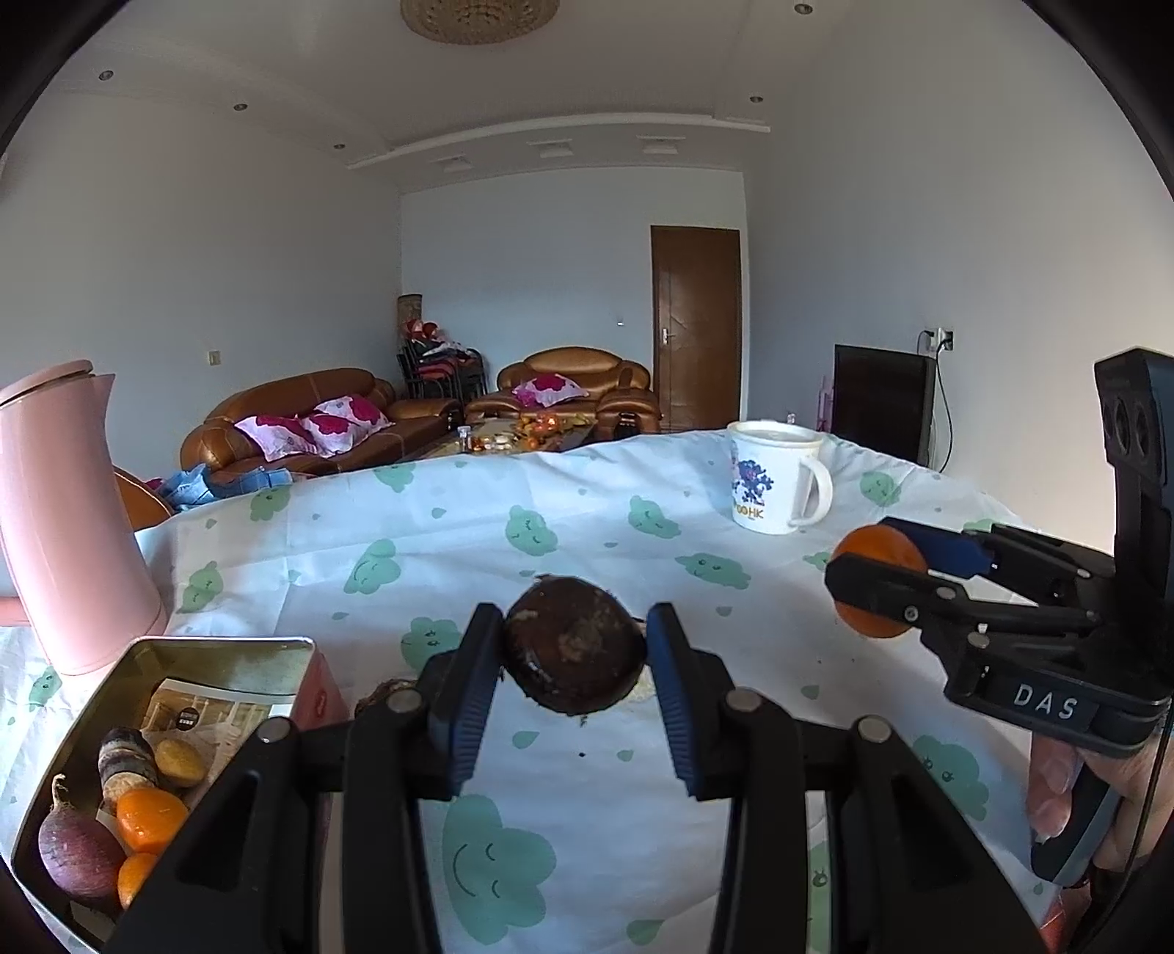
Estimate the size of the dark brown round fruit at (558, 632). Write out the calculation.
True span ≈ 3.7 cm
Endpoints: (525, 593), (617, 701)
Apparent span = sqrt((617 - 525)^2 + (701 - 593)^2) = 142 px
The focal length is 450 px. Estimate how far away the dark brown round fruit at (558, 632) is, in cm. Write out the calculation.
Distance from the camera = focal length * true span / apparent span = 450 * 3.7 / 142 = 11.7 cm
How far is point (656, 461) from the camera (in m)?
0.49
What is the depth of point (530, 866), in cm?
13.1
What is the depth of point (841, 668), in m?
0.22
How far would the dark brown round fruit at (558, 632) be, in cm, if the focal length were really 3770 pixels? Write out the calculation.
Distance from the camera = focal length * true span / apparent span = 3770 * 3.7 / 142 = 98.2 cm
